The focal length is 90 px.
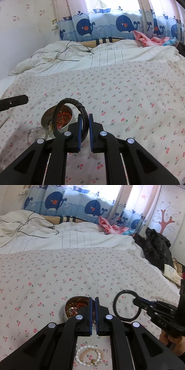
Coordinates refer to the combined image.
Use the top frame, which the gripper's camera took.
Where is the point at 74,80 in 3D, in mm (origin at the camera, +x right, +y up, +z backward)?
(-91, 62, -436)

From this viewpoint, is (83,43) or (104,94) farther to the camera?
(83,43)

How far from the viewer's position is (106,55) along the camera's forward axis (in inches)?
23.60

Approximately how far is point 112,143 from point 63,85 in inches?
15.49

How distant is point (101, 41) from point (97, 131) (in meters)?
1.00

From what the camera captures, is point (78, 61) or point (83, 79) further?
point (78, 61)

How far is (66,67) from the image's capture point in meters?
0.63

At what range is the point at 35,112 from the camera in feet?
0.97

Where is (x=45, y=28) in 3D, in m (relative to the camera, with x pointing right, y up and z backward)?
(-0.640, 0.916, -0.860)

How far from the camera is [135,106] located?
9.25 inches

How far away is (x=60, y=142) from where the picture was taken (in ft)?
0.20

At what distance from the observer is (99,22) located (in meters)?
0.76

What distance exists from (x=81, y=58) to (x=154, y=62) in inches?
22.45

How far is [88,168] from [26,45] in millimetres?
1216

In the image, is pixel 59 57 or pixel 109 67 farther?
pixel 59 57

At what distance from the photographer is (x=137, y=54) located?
1.770ft

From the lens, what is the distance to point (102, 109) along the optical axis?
0.859 feet
